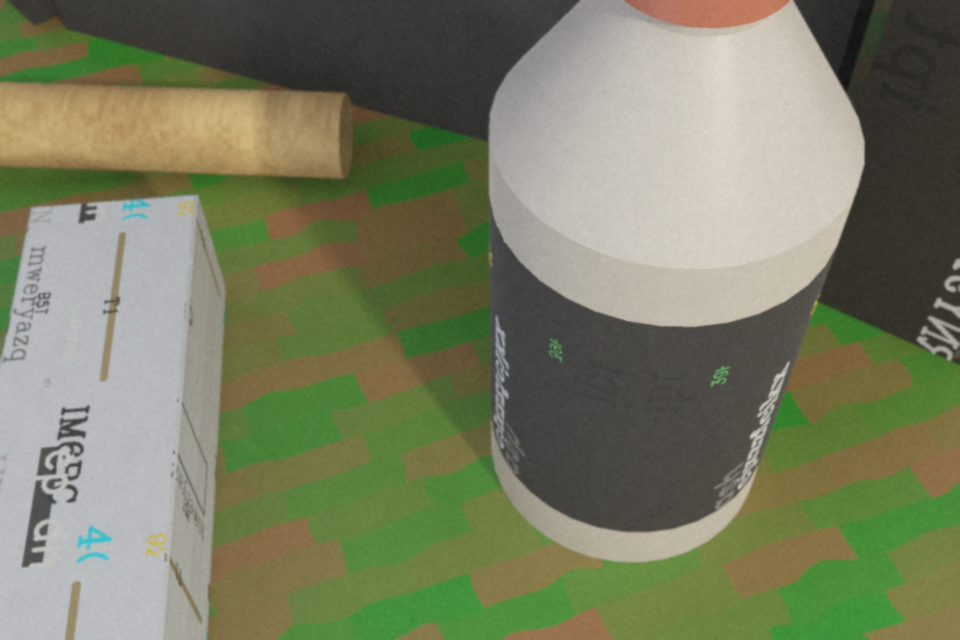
What's the range from the camera to the spot at pixel (677, 541)? -> 10.2 inches.
What's the range from the camera to the spot at pixel (90, 302)? -> 10.4 inches.
What's the range from the camera to the spot at pixel (821, 327)? -> 12.1 inches.
